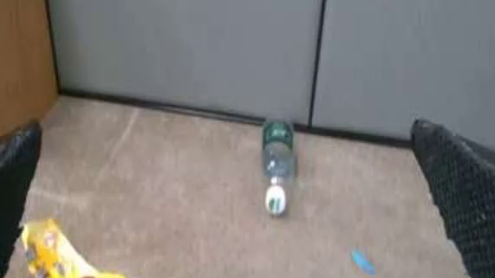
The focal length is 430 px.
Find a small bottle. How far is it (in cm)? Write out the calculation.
Position in the image: (278, 134)
Endpoints: (263, 168), (295, 166)
Apparent span = sqrt((295 - 263)^2 + (168 - 166)^2) = 32 px
Physical span ≈ 5.4 cm
Depth = focal length * physical span / apparent span = 430 * 5.4 / 32 = 72.6 cm
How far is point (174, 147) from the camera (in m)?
0.835
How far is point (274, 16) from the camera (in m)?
0.794
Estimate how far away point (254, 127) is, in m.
0.876
